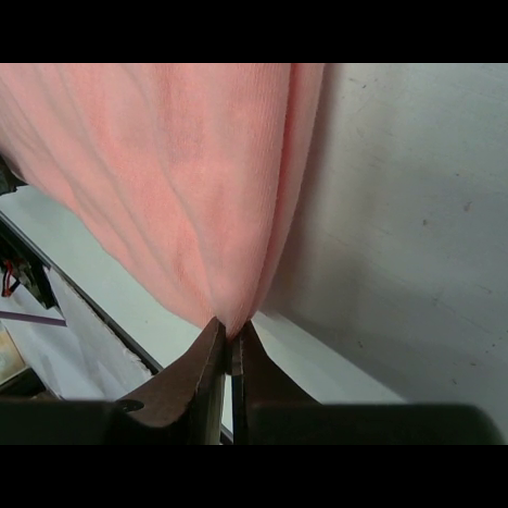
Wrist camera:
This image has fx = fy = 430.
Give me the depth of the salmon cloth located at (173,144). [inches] 4.7
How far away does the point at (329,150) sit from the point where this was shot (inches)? 4.3
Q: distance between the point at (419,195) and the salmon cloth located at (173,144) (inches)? 2.6
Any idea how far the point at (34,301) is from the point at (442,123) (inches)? 20.6
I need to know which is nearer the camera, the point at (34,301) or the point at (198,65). point at (198,65)
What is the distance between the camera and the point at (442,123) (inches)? 3.4
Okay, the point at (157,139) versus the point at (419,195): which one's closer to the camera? point at (419,195)
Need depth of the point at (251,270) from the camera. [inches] 4.6
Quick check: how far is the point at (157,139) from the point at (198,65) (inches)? 1.2
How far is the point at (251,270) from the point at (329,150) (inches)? 1.5
